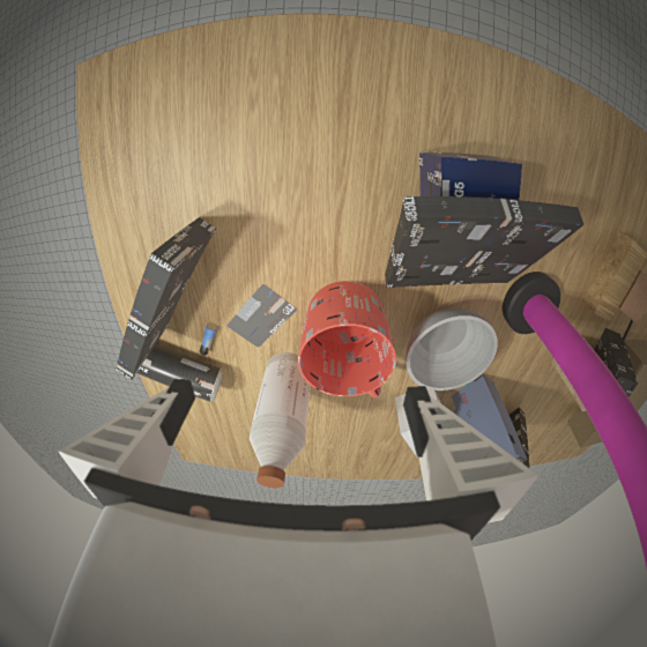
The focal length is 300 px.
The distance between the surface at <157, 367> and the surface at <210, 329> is 4.0 inches.
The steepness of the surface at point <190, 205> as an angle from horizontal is 0 degrees.
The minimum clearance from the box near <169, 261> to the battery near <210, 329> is 1.9 inches.
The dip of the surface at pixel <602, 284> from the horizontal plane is 89 degrees.
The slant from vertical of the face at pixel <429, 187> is 0 degrees.
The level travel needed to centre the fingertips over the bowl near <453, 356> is 8.4 inches.
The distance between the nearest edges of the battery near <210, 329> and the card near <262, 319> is 0.6 inches.
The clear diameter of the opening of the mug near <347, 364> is 3.7 inches.
